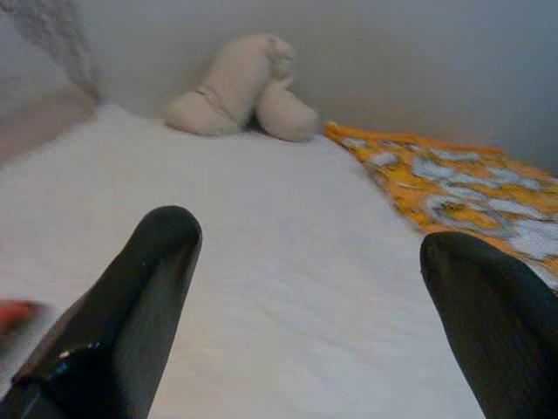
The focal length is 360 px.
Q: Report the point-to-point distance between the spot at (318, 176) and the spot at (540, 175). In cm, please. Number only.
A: 83.7
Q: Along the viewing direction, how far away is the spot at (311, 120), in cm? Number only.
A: 111.2
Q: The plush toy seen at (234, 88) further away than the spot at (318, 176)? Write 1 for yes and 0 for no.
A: 1
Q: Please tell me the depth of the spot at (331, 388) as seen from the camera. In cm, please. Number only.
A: 33.4
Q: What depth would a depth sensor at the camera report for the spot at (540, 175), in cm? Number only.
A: 117.6
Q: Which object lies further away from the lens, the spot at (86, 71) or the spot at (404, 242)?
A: spot at (86, 71)
